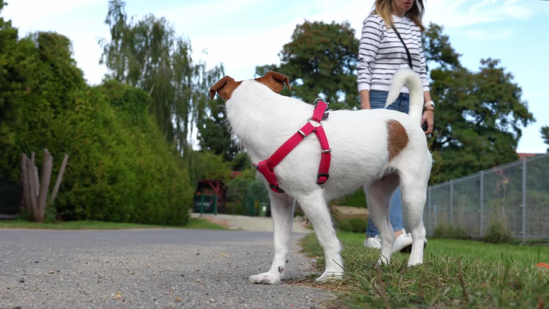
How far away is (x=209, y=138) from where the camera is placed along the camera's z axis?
179 ft

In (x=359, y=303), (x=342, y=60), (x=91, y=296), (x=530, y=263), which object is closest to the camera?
(x=359, y=303)

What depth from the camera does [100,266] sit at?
4.48 m

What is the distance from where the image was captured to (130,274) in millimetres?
3945

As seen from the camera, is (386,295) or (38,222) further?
(38,222)

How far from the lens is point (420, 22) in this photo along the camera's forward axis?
570 centimetres

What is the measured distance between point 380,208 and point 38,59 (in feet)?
53.3

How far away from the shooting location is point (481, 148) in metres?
30.8

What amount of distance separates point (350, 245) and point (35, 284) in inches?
175

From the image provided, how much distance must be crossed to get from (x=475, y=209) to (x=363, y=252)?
31.4 feet

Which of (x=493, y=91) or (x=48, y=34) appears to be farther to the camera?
(x=493, y=91)

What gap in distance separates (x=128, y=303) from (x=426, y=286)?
1576 millimetres

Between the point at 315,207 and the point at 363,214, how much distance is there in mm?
19708

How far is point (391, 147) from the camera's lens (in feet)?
11.9

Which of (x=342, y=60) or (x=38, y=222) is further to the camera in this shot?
(x=342, y=60)

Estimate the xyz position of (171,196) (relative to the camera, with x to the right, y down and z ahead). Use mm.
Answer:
(-4742, 1950, 22984)

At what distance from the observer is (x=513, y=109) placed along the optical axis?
105ft

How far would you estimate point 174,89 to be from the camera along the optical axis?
25922mm

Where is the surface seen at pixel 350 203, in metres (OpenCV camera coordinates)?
(4.46, 2.90, 29.36)

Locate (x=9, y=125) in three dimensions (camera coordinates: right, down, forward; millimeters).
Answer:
(-8333, -909, 15641)

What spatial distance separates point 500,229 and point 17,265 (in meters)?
10.2

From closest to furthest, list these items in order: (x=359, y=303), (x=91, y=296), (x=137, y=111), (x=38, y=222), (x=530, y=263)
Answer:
1. (x=359, y=303)
2. (x=91, y=296)
3. (x=530, y=263)
4. (x=38, y=222)
5. (x=137, y=111)

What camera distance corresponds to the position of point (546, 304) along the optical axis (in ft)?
6.27
